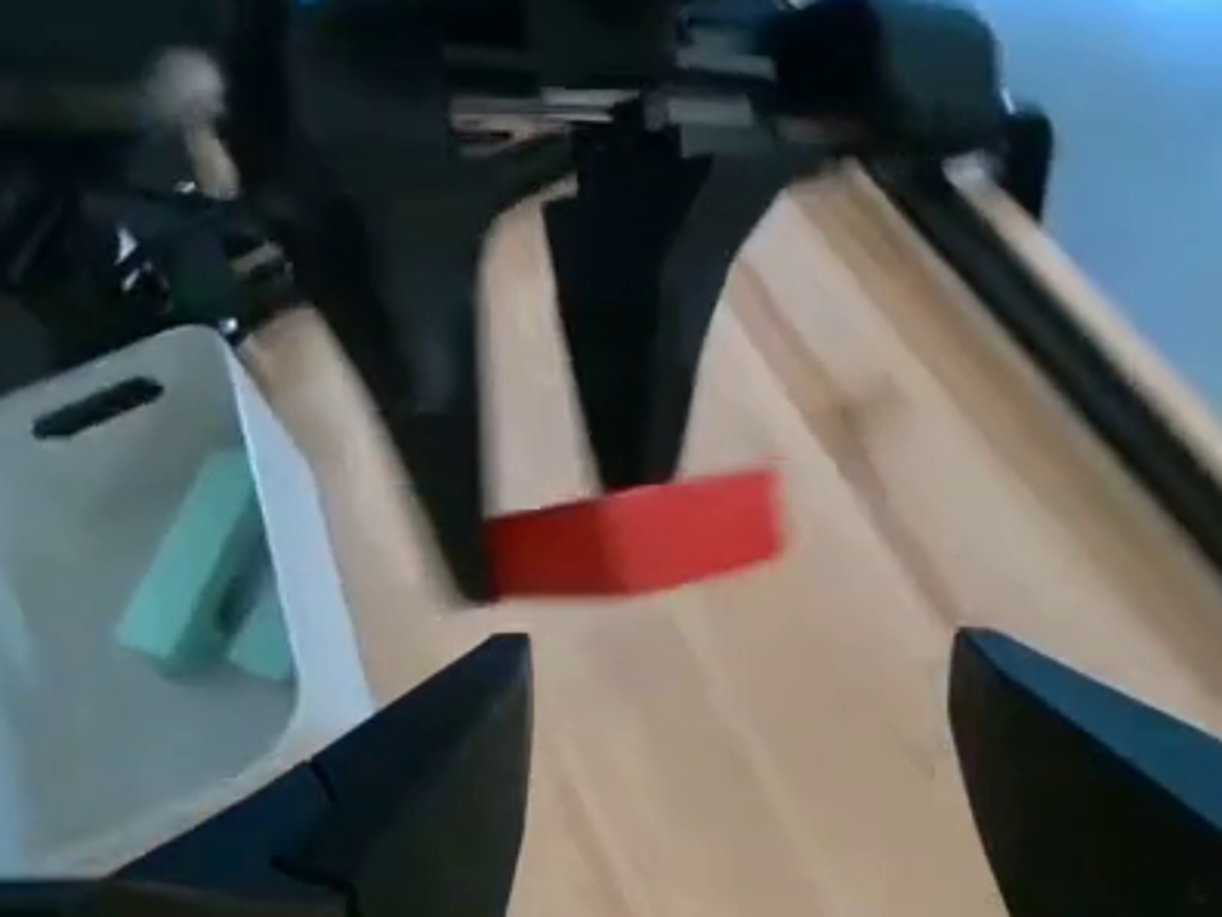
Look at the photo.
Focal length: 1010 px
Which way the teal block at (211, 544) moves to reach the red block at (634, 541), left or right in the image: right.
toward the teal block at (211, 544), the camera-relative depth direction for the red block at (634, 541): farther
